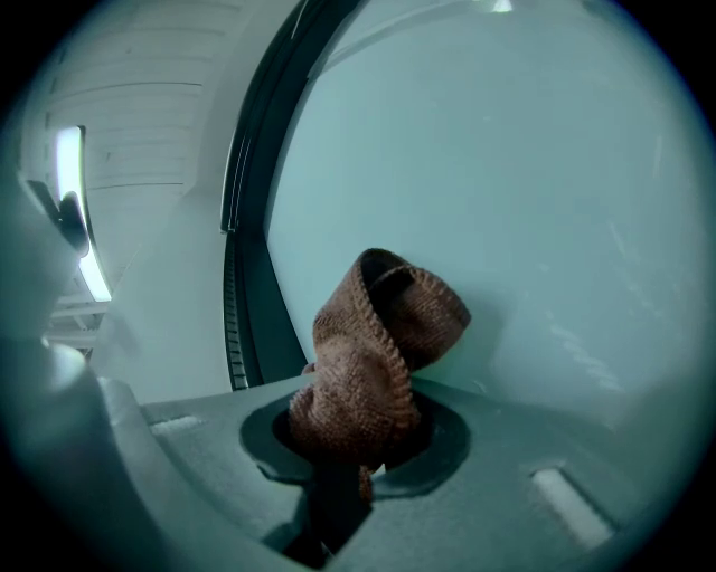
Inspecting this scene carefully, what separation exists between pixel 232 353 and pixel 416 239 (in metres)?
0.217

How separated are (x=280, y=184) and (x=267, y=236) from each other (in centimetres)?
11.9

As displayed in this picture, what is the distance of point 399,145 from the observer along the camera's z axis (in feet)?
0.288

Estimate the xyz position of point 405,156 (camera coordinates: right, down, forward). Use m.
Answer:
(0.028, -0.078, 0.086)

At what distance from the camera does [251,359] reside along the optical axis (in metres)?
0.166

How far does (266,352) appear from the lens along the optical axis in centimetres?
18.2

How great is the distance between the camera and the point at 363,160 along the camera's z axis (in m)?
0.114

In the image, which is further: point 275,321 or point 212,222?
point 212,222

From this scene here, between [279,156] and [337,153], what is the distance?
286 millimetres

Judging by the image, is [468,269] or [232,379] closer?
[468,269]

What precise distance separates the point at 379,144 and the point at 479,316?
0.413 feet

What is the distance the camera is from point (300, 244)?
0.677 feet

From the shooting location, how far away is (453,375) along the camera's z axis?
0.072 metres

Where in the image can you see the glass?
[547, 189]

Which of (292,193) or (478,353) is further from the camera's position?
(292,193)

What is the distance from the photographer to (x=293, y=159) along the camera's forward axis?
23.5cm

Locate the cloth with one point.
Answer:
(375, 359)

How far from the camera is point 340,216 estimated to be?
0.457 ft

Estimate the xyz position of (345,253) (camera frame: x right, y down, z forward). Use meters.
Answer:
(-0.011, -0.026, 0.136)
